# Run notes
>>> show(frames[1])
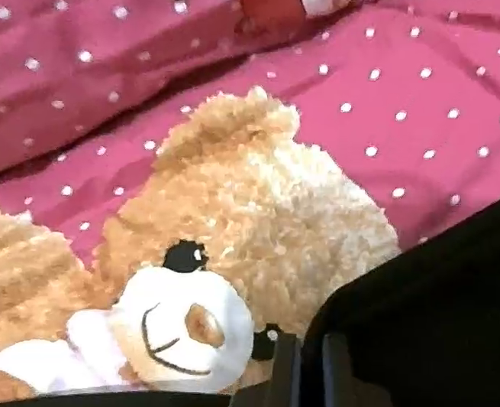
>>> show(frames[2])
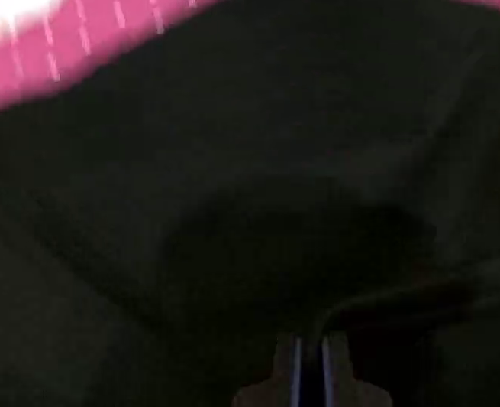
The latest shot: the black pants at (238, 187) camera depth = 175 mm
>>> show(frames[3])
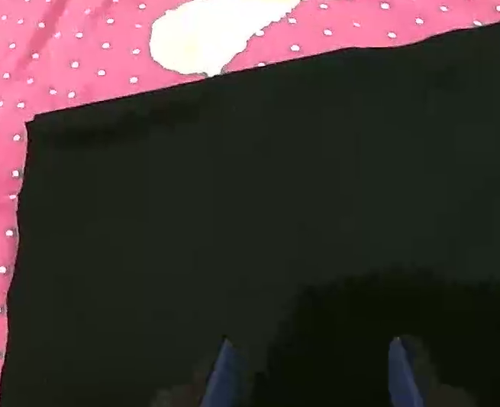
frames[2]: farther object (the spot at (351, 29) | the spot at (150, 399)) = the spot at (351, 29)
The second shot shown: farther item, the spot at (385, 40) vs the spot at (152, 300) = the spot at (385, 40)
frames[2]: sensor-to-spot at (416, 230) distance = 176 mm
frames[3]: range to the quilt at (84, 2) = 261 mm
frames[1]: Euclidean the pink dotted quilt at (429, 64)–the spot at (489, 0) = 61 mm
